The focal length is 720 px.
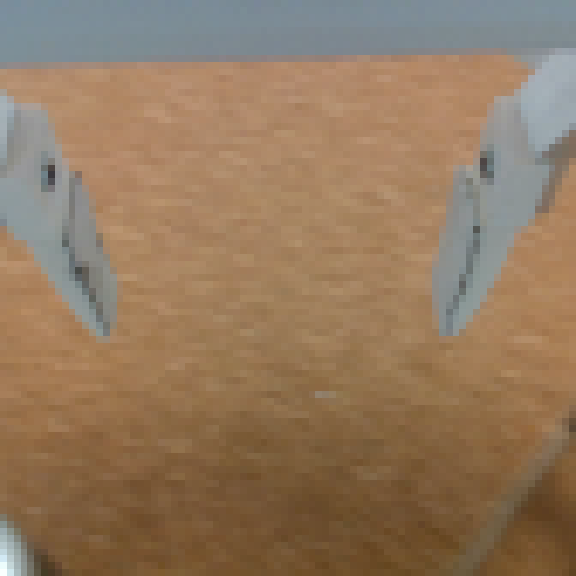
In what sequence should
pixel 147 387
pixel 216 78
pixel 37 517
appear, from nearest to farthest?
1. pixel 37 517
2. pixel 147 387
3. pixel 216 78

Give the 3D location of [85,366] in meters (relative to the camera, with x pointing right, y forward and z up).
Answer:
(-0.084, 0.291, -0.031)

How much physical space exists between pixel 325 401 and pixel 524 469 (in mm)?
79

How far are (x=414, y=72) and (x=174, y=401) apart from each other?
9.07 inches

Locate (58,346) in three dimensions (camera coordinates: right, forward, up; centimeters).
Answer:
(-9.7, 29.6, -2.3)

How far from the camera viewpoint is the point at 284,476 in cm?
26.9

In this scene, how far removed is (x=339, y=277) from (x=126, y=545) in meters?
0.140

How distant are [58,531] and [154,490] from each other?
0.035 m

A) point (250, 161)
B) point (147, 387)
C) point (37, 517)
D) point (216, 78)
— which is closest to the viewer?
point (37, 517)

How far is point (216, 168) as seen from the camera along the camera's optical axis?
0.355m

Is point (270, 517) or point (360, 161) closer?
point (270, 517)

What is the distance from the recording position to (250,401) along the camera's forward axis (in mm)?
286

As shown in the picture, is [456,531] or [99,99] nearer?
[456,531]

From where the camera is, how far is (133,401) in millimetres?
284

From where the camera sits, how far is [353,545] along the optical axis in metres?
0.256

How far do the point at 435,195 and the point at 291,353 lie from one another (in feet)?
0.368

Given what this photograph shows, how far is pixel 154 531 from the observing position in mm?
256

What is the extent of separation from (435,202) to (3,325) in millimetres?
202

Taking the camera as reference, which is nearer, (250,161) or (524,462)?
(524,462)

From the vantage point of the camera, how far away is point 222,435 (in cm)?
27.7

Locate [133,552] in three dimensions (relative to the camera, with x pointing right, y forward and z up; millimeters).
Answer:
(-56, 252, -91)

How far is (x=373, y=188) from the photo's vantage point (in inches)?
13.81

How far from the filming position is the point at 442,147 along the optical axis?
368mm
